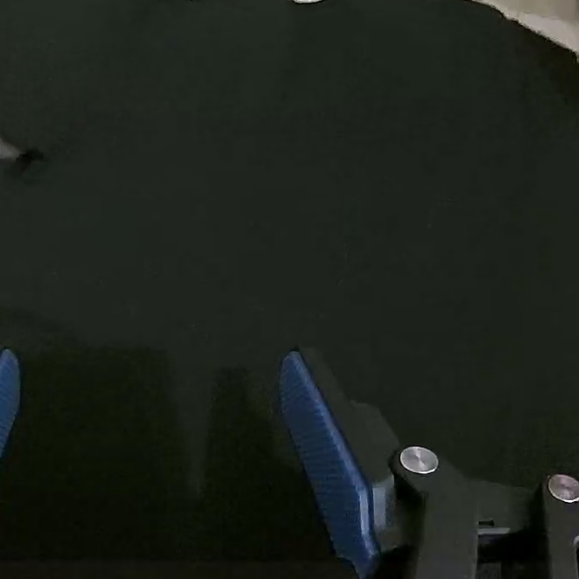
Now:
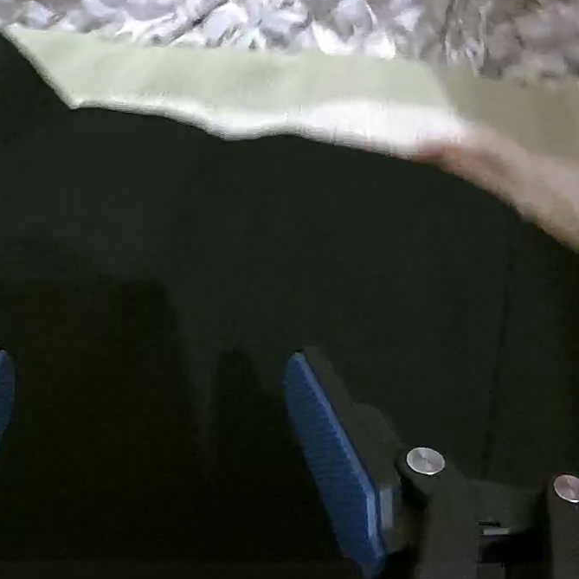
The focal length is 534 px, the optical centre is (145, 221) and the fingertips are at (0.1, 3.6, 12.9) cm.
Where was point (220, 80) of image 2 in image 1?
out of view
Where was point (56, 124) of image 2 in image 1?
[171, 18]
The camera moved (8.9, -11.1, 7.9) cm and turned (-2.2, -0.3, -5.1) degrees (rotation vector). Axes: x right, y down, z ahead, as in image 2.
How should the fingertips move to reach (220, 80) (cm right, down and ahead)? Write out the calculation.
Match in image 1: out of view, so can't triangulate
Estimated depth ≈ 28.2 cm
Right of the camera ≈ 4.1 cm
Down from the camera ≈ -7.7 cm
Offset = (right, down, depth) − fingertips = (4.1, -7.7, 28.2) − (0.1, 3.6, 12.9) = (4.0, -11.3, 15.3) cm
Between the fingers? no
